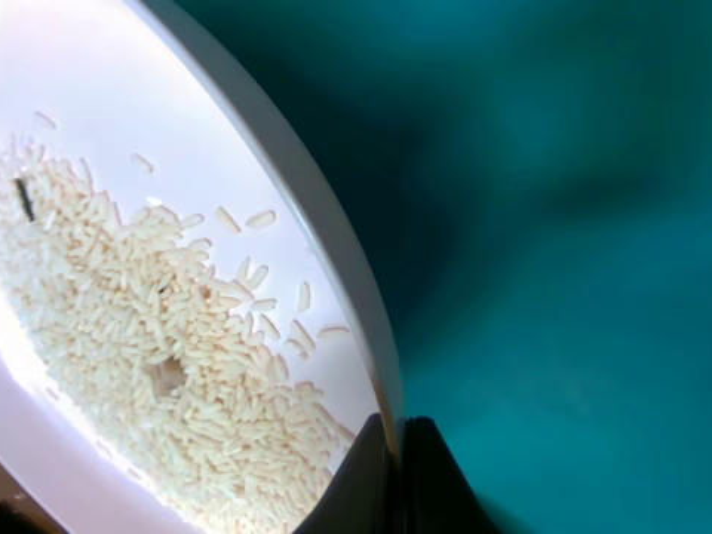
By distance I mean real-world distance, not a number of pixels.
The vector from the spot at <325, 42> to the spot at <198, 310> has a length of 8.1 cm.
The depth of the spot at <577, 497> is 14.5 cm.
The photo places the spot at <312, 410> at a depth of 12.0 cm.
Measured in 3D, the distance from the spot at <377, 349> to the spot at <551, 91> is 7.4 cm.
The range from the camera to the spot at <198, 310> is 13.1 cm.
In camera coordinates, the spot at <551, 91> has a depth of 10.9 cm.
